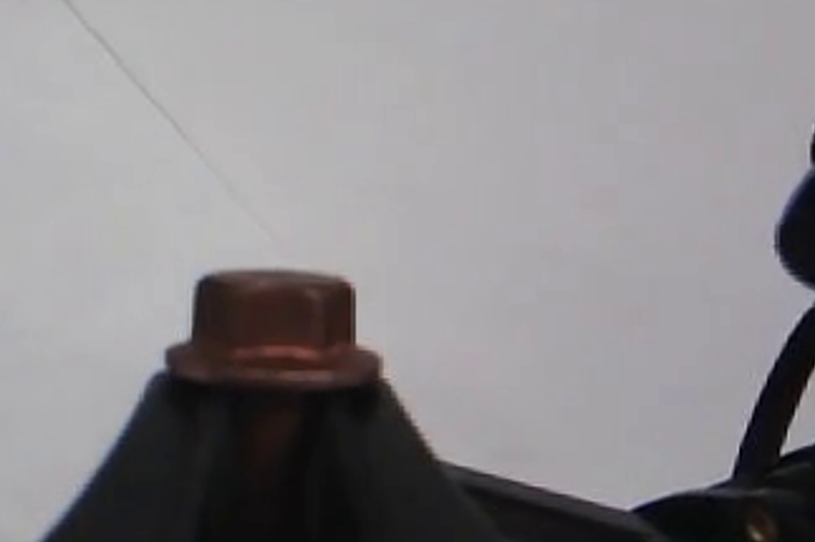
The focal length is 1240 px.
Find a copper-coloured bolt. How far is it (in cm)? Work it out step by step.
Pixel: (268, 328)
Edges: (273, 271), (273, 386)
Size in pixels = 386 - 271 = 115 px
Actual size ≈ 1.0 cm
Depth = focal length * actual size / size in pixels = 1240 * 1.0 / 115 = 10.8 cm
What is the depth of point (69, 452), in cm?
57.4
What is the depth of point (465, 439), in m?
0.779
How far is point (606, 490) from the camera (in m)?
0.743
